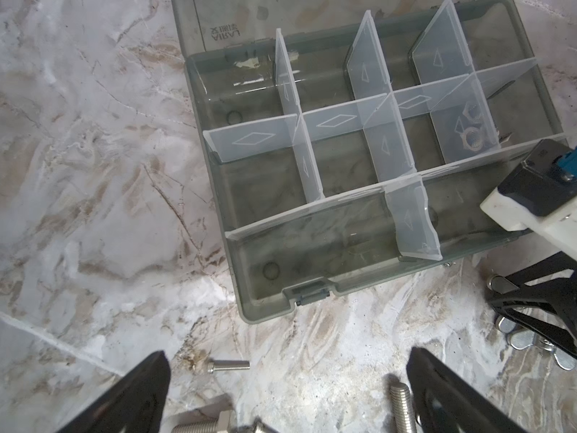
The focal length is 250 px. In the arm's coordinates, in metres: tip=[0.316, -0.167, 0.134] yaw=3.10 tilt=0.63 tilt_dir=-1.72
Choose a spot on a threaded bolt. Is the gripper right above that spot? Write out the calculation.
Threaded bolt: pixel (402, 409)
Going straight down, the gripper lands at: (277, 311)
Gap right in the picture ≈ 0.105 m
Gap up in the picture ≈ -0.076 m
Picture right, in the arm's axes = (cos(yaw), sin(yaw)) = (cos(3.10), sin(3.10)) = (-0.999, 0.042)
Picture up, in the arm's axes = (-sin(yaw), cos(yaw)) = (-0.042, -0.999)
Move = gap right × picture right + gap up × picture up = 0.105 × (-0.999, 0.042) + (-0.076) × (-0.042, -0.999) = (-0.102, 0.080) m
Target = tip + move = (0.316, -0.167) + (-0.102, 0.080) = (0.214, -0.087) m
Distance to move = √((-0.102)² + 0.080²) = 0.130 m
Lined up (within 0.02 m)? 0.130 ≥ 0.02, so no
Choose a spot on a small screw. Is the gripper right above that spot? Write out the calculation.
Small screw: pixel (227, 364)
Going straight down, the gripper lands at: (277, 311)
Gap right in the picture ≈ -0.043 m
Gap up in the picture ≈ -0.041 m
Picture right, in the arm's axes = (cos(yaw), sin(yaw)) = (cos(3.10), sin(3.10)) = (-0.999, 0.042)
Picture up, in the arm's axes = (-sin(yaw), cos(yaw)) = (-0.042, -0.999)
Move = gap right × picture right + gap up × picture up = -0.043 × (-0.999, 0.042) + (-0.041) × (-0.042, -0.999) = (0.045, 0.039) m
Target = tip + move = (0.316, -0.167) + (0.045, 0.039) = (0.361, -0.128) m
Distance to move = √(0.045² + 0.039²) = 0.060 m
Lined up (within 0.02 m)? 0.060 ≥ 0.02, so no
